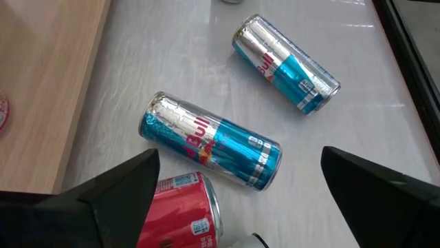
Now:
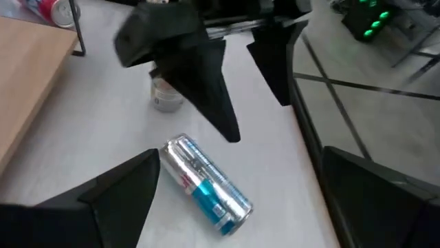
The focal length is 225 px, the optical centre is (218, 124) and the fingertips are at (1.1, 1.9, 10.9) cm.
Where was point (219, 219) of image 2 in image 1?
[303, 97]
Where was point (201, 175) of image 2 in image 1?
[282, 54]
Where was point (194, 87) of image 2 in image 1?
out of view
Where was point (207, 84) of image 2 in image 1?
out of view
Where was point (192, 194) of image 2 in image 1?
[274, 74]
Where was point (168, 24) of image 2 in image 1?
out of view
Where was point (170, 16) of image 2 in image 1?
out of view
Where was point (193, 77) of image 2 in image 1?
out of view
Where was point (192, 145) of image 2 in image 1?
[269, 25]
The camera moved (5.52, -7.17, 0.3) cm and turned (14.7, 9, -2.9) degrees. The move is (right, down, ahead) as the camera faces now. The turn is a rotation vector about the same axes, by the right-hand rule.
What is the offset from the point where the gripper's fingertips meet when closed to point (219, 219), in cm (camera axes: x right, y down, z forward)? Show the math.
In image 1: (303, 97)
Lens distortion: small
Corrected for the turn = (303, 97) rotated by (-14.7, -9, 2.9) degrees = (264, 158)
Parallax in y = 158 − 219 = -61 px
Pixels from centre = 158 − 124 = 34 px
Depth = (focal length × move down − pixels from centre × move ahead) / parallax = (225 × (-7.17) − 34 × 0.3) / (-61) = (-1613.25 − 10.2) / (-61) = -1623.45 / (-61) = 26.6 cm
Right of the camera = (x − centre x) × depth / focal length = (219 − 218) × 26.6 / 225 = 0.1 cm
Down from the camera = (y − centre y) × depth / focal length = (219 − 124) × 26.6 / 225 = 11.2 cm
From the fingertips = (right, down, depth) − fingertips = (0.1, 11.2, 26.6) − (1.1, 1.9, 10.9) = (-1.0, 9.3, 15.7) cm
Would the fingertips close on that exact spot? no
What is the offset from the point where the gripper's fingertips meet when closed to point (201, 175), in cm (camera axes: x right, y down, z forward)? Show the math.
In image 1: (282, 54)
Lens distortion: small
Corrected for the turn = (282, 54) rotated by (-14.7, -9, 2.9) degrees = (245, 117)
Parallax in y = 117 − 175 = -58 px
Pixels from centre = 117 − 124 = -7 px
Depth = (focal length × move down − pixels from centre × move ahead) / parallax = (225 × (-7.17) − (-7) × 0.3) / (-58) = (-1613.25 − (-2.1)) / (-58) = -1611.15 / (-58) = 27.8 cm
Right of the camera = (x − centre x) × depth / focal length = (201 − 218) × 27.8 / 225 = -2.1 cm
Down from the camera = (y − centre y) × depth / focal length = (175 − 124) × 27.8 / 225 = 6.3 cm
From the fingertips = (right, down, depth) − fingertips = (-2.1, 6.3, 27.8) − (1.1, 1.9, 10.9) = (-3.2, 4.4, 16.9) cm
Would the fingertips close on that exact spot? no
